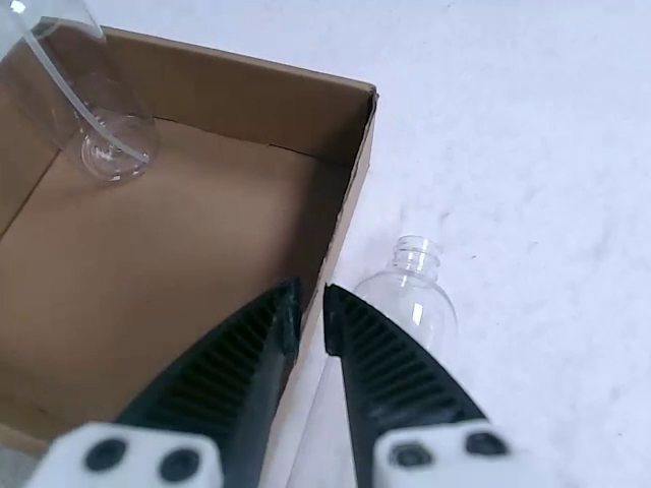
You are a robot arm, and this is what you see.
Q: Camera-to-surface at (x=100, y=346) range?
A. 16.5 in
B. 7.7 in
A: B
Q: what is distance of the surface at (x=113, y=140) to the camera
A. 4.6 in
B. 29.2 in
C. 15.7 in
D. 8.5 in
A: D
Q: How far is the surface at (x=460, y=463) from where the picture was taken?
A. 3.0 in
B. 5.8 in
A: A
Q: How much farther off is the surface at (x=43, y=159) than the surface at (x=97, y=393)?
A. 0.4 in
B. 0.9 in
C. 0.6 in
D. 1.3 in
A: D
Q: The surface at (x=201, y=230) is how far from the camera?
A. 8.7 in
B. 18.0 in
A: A
